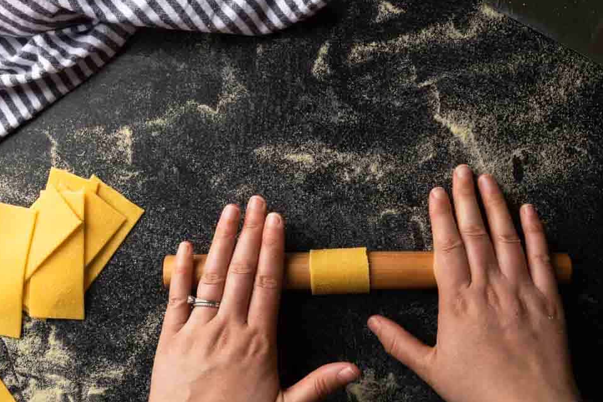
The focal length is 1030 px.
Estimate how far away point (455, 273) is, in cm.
64.9
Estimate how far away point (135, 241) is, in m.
0.69
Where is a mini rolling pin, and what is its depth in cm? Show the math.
Location: (380, 269)
Edges: (163, 271), (570, 269)
Apparent size = sqrt((570 - 163)^2 + (271 - 269)^2) = 407 px
True size: about 26.0 cm
Depth = focal length * true size / apparent size = 1030 * 26.0 / 407 = 65.8 cm
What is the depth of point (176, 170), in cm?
69.4
